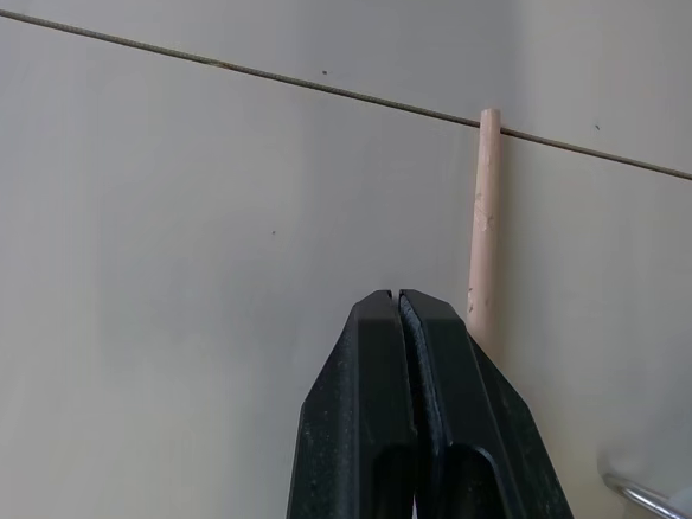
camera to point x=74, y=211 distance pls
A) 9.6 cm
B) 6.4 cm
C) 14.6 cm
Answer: A
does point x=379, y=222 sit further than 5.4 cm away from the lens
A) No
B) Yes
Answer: B
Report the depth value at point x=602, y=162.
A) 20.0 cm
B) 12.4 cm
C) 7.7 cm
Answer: B
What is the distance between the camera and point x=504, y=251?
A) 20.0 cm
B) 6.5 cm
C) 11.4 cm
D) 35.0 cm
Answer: C
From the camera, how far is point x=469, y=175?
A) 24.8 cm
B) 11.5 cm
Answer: B
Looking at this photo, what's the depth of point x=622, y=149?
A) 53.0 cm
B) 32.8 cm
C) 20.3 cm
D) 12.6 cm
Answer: D
